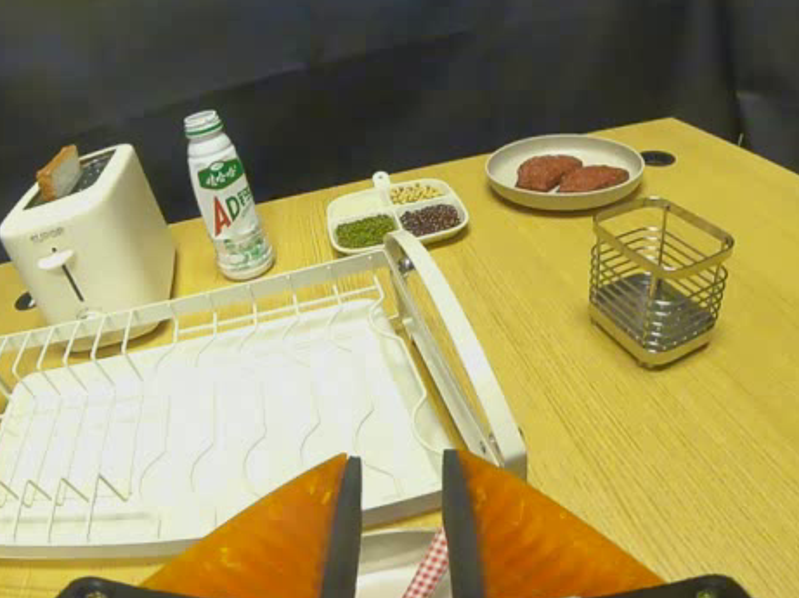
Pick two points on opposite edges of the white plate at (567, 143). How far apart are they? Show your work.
Physical size ≈ 19.5 cm
Edge pixels: (487, 172), (642, 172)
Size in the image = 642 - 487 = 155 px
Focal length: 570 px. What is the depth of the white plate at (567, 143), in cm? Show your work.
Distance = focal length · physical size / size in the image = 570 · 19.5 / 155 = 71.7 cm
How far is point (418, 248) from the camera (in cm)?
33.0
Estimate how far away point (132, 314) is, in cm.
42.5
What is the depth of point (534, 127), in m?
0.983
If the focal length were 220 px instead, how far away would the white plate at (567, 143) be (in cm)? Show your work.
Distance = focal length · physical size / size in the image = 220 · 19.5 / 155 = 27.7 cm
